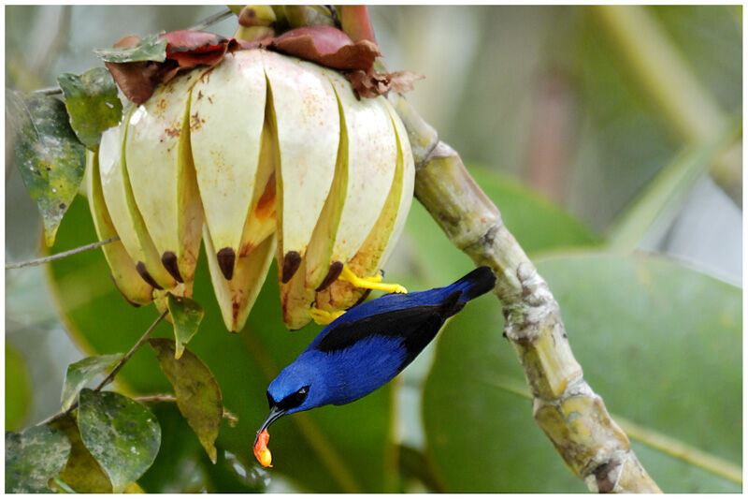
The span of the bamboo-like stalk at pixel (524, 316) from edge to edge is 2.1 centimetres.
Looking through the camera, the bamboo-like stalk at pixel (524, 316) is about 44.3 centimetres away.
